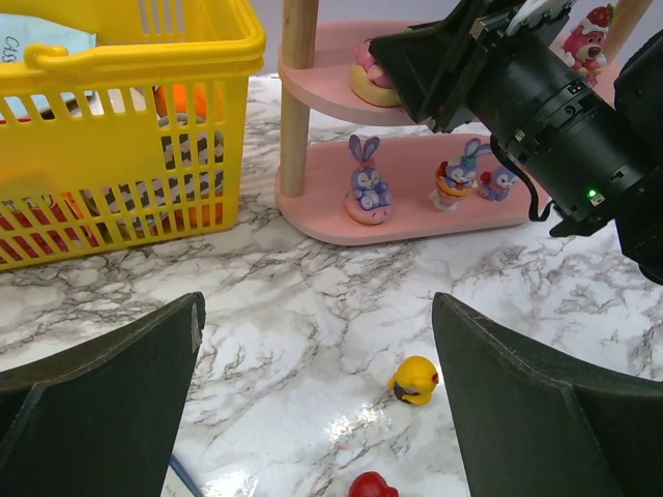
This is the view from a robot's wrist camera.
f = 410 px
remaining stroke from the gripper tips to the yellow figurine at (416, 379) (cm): 6.1
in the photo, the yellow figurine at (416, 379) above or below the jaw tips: below
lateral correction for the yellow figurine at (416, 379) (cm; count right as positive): 7.9
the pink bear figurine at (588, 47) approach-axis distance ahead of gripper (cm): 31.3
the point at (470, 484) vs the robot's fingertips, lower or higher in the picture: lower
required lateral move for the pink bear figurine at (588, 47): right
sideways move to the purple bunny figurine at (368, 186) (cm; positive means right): 4.7
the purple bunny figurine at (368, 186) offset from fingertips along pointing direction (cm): 28.5
